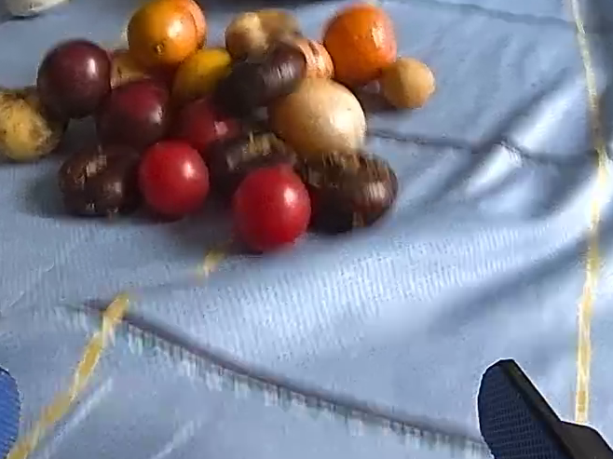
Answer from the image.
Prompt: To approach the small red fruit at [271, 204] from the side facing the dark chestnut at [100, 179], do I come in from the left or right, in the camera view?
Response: Left.

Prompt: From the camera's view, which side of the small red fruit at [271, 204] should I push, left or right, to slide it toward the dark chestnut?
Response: Right.

